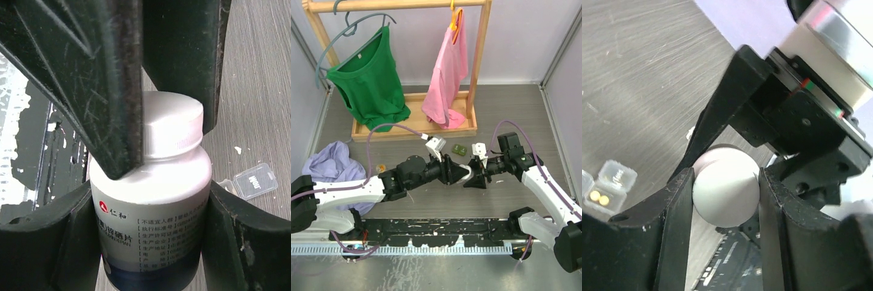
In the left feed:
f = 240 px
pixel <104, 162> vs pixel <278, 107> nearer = pixel <104, 162>
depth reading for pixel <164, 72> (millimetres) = 103
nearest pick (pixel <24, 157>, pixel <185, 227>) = pixel <185, 227>
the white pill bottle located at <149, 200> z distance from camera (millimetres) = 83
